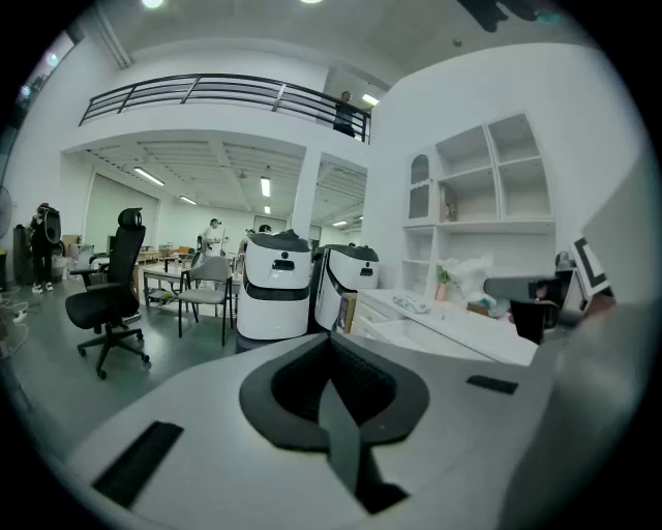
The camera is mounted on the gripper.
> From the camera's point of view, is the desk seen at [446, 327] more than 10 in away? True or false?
true
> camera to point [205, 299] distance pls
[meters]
It's 1.16 m away.
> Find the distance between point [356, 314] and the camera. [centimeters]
Depth: 105 cm.
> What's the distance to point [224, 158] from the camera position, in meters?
That's 2.20 m.
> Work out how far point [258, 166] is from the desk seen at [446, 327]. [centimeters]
364 cm or so.
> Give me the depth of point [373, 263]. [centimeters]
Roughly 153 cm from the viewpoint.
